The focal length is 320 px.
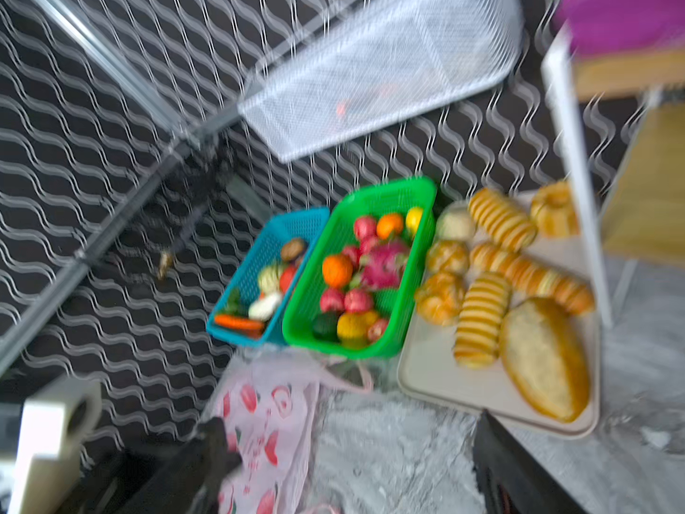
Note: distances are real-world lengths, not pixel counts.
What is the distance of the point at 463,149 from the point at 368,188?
0.785 feet

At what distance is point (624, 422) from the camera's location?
0.347 m

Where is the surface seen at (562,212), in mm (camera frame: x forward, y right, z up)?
(479, 340, 65)

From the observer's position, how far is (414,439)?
467mm

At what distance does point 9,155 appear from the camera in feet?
1.953

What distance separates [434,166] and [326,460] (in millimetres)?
534

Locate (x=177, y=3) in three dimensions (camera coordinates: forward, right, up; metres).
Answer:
(0.553, -0.284, 0.412)

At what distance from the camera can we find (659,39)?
0.168 metres

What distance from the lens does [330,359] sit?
64.6cm

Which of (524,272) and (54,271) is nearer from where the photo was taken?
(524,272)

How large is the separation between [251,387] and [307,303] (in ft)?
0.784

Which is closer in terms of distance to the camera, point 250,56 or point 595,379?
point 595,379

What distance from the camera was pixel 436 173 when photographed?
0.633 meters

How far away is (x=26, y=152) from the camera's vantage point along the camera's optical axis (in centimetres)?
61.2

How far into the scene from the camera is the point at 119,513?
63 mm

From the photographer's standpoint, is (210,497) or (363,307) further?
(363,307)

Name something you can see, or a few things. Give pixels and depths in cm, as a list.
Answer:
- green basket (385,187): 70.4 cm

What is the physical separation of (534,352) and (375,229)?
1.370 ft
